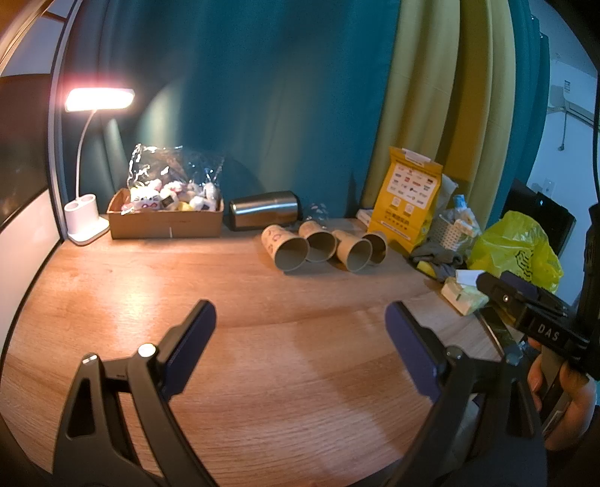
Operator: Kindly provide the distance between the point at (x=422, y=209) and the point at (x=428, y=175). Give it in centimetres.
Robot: 8.6
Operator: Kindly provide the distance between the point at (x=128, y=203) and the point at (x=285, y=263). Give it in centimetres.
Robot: 34.3
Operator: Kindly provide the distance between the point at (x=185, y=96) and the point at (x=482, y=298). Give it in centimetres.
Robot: 79.2
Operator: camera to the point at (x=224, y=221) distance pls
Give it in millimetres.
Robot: 536
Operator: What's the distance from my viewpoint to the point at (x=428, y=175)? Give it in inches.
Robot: 18.9
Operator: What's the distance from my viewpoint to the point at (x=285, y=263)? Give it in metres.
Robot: 0.445
